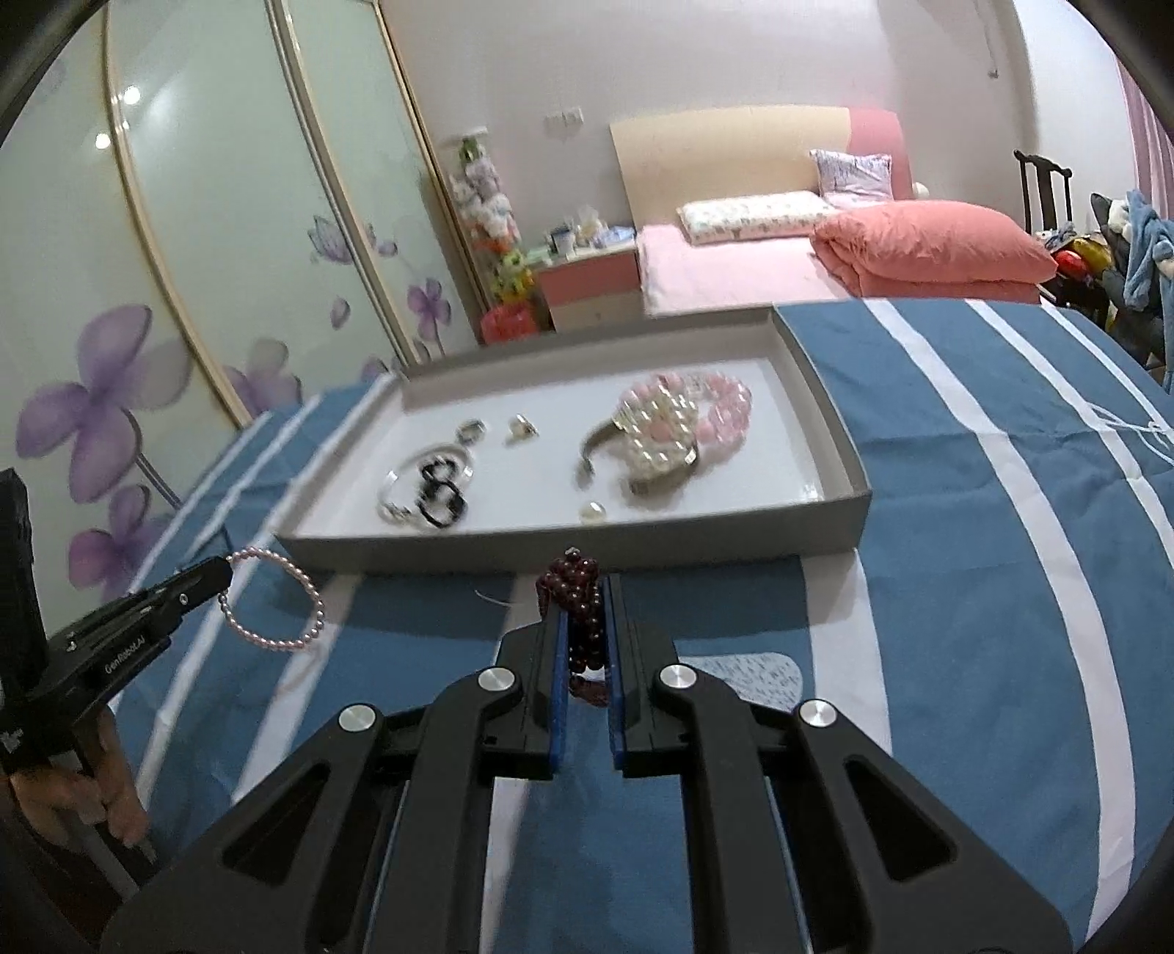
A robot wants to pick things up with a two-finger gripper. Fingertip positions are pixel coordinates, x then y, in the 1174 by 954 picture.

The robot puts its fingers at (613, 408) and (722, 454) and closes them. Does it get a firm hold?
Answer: Yes

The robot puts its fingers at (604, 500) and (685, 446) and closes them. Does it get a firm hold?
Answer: No

